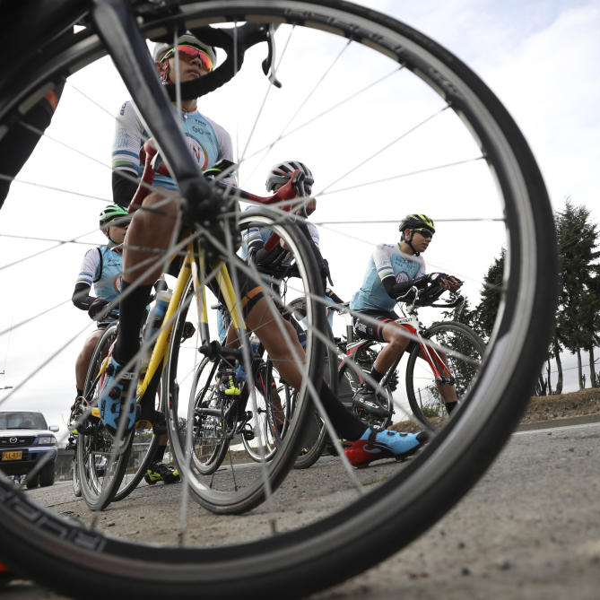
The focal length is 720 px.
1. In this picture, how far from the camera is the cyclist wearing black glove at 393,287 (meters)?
The photo places the cyclist wearing black glove at 393,287 at a depth of 4.11 m.
